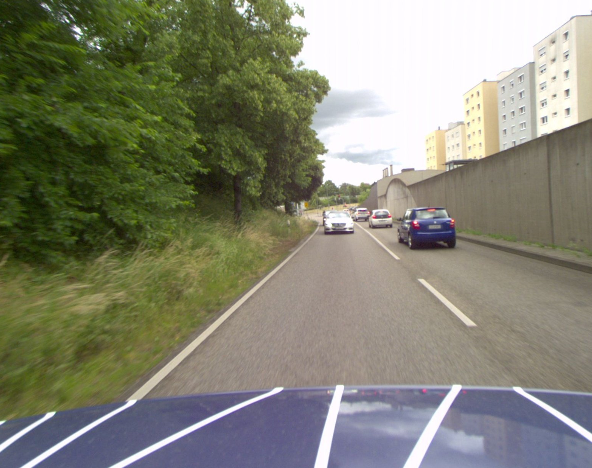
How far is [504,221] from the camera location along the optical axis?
1210cm

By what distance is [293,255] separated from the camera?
13.0 meters

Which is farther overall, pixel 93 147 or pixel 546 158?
pixel 546 158

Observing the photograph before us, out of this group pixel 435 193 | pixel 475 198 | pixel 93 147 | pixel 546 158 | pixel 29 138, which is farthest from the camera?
pixel 435 193

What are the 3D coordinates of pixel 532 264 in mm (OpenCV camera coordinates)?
(6347, 826, 8497)

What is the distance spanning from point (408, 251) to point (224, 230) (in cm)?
686

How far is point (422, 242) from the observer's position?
424 inches

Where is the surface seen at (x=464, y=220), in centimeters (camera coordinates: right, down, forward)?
(860, -70, 1646)

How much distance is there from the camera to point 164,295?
596 centimetres

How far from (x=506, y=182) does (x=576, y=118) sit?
45.3m

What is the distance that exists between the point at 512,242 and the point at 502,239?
125cm

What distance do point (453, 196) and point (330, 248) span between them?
831 centimetres

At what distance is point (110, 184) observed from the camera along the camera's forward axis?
24.1 ft

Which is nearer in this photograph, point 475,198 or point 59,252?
point 59,252

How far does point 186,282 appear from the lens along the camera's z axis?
20.6 ft

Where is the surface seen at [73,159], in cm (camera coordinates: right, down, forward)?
(-436, -150, 752)

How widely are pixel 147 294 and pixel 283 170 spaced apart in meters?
12.4

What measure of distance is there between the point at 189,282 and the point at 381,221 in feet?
67.4

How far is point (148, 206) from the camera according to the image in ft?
25.2

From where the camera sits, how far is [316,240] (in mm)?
18821

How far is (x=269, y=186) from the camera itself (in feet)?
52.4

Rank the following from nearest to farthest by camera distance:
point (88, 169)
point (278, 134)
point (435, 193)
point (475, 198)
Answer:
point (88, 169) < point (278, 134) < point (475, 198) < point (435, 193)

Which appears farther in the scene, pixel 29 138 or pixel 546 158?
pixel 546 158
